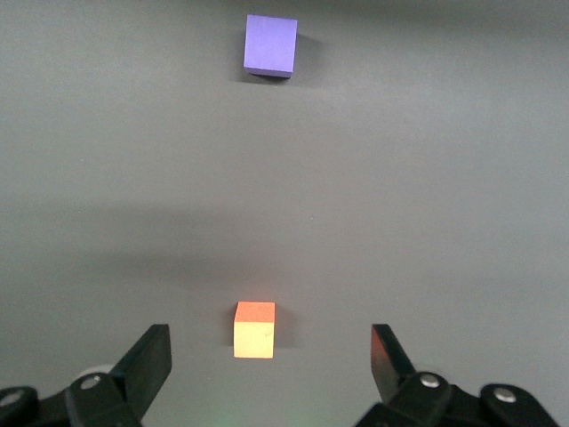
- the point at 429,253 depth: 55.5 cm
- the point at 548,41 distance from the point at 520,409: 57.7 cm
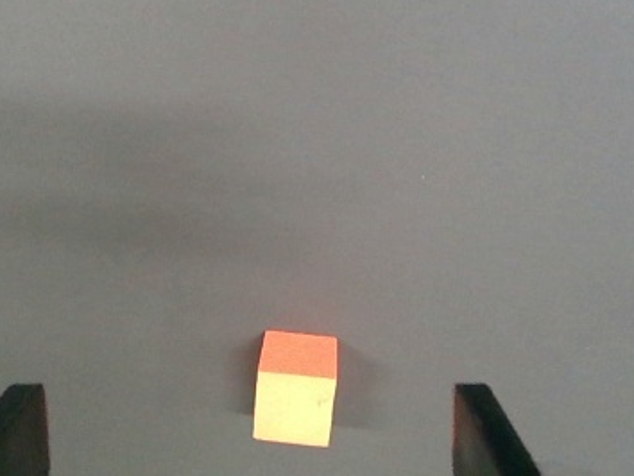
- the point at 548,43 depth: 49.6 cm
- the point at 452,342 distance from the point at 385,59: 24.1 cm
